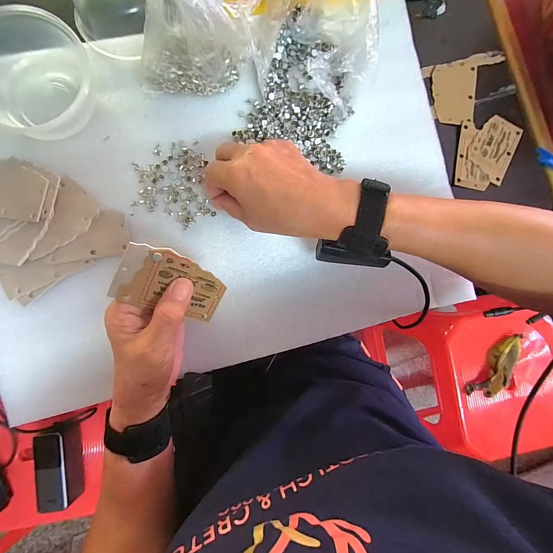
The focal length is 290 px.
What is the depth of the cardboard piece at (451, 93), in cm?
35.3
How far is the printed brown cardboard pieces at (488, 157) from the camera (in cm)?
35.1
